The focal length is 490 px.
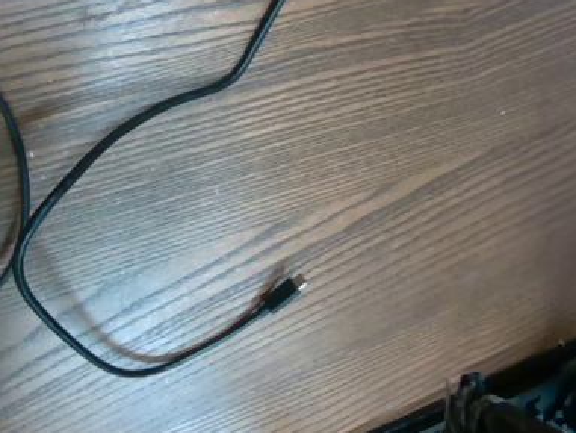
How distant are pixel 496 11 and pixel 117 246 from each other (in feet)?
0.84

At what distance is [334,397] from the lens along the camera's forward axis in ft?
1.21

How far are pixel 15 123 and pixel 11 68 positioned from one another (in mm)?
24

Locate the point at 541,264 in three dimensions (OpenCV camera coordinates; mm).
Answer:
(195, 38, 410)

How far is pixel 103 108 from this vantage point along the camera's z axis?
231 mm

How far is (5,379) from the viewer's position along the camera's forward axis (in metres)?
0.25

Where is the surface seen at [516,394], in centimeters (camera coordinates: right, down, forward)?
(18.2, 14.3, 41.8)

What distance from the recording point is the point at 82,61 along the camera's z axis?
0.720ft

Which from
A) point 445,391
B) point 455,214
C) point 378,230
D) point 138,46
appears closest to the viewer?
point 138,46

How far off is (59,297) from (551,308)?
38.7 centimetres

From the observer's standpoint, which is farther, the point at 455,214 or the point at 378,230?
the point at 455,214

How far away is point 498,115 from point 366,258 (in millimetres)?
124

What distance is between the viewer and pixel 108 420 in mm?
293

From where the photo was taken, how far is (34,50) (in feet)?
0.69

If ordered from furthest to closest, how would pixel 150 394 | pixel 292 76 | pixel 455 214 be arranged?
pixel 455 214, pixel 150 394, pixel 292 76

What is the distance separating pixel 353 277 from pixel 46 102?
0.708ft

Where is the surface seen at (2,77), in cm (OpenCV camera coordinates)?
(-12.8, -6.3, 20.7)

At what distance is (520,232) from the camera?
0.39 metres

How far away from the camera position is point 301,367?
1.129 feet

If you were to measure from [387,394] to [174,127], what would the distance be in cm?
26.9

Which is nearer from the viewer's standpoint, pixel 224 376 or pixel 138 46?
pixel 138 46

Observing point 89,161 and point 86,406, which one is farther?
point 86,406

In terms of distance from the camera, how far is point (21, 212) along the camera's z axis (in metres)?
0.23
